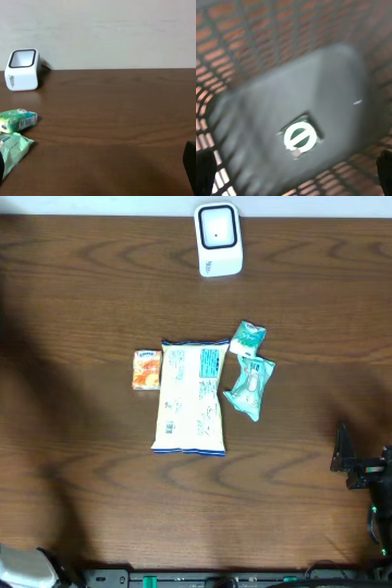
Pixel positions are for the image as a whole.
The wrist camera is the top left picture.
(1) left or right of the gripper, the teal pouch at (9,148)?
Solution: Left
(2) Camera distance of the teal pouch at (9,148)? Answer in m.
Solution: 0.280 meters
